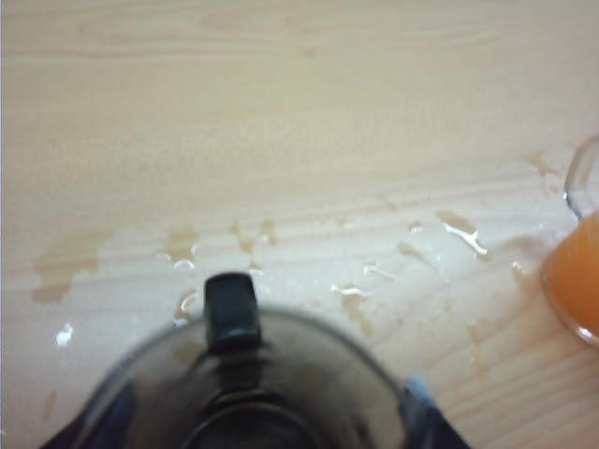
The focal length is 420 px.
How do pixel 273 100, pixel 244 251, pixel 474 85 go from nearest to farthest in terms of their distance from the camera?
pixel 244 251 → pixel 273 100 → pixel 474 85

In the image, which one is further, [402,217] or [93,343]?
[402,217]

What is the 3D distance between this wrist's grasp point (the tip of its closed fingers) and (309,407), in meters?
0.041

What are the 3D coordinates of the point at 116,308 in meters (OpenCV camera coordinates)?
(-0.065, 0.028, 0.145)

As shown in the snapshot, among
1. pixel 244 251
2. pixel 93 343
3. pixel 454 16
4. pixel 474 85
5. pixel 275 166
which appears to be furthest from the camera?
pixel 454 16

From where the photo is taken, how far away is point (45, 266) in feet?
0.497

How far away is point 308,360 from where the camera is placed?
5.48 inches

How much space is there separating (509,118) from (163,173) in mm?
177

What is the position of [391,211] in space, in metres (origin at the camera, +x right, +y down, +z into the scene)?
(0.036, -0.006, 0.181)

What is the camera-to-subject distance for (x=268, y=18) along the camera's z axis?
0.259 meters

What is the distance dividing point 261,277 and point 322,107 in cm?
10.2

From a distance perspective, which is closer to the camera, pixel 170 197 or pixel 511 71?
pixel 170 197

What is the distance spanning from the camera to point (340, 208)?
0.589 ft

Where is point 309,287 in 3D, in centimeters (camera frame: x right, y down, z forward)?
(0.1, 2.3, 15.6)

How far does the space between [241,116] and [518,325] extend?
0.150 meters

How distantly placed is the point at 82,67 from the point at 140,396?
0.169 m

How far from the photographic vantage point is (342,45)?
24.9 cm

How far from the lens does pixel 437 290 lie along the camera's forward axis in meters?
0.161

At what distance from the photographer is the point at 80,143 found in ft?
0.610

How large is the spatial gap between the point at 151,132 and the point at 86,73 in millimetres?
55

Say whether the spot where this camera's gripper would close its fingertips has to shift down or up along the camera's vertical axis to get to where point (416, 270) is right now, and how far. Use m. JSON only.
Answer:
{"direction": "up", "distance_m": 0.020}

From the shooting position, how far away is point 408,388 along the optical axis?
0.139 m

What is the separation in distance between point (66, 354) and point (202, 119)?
0.382ft

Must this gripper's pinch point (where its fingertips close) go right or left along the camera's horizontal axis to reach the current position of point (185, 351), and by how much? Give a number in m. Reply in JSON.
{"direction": "left", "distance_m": 0.030}

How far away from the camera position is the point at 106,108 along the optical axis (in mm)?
200

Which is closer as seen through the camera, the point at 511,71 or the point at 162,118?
the point at 162,118

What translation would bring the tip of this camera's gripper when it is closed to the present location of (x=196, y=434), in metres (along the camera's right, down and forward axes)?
(-0.023, 0.022, 0.028)
